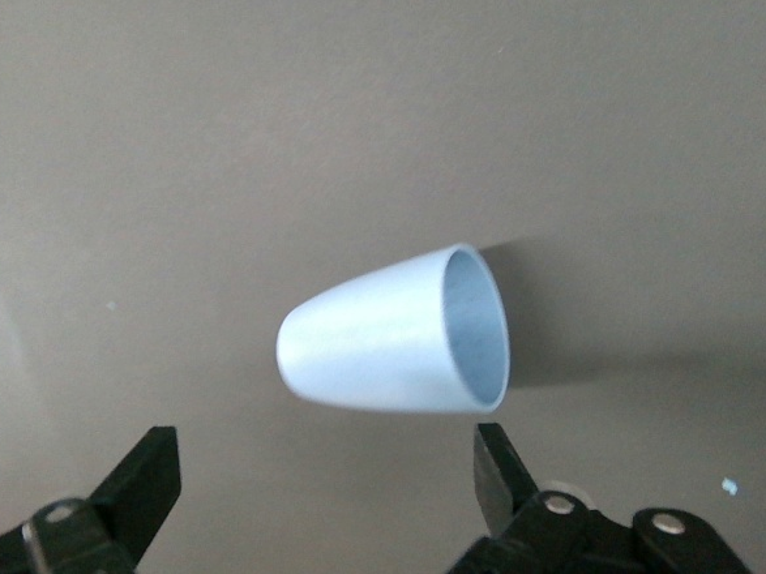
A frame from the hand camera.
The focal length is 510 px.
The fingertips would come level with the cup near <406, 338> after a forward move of 6 centimetres.
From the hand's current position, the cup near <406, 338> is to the right.
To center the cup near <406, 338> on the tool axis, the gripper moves 3 centimetres to the right and 3 centimetres up.
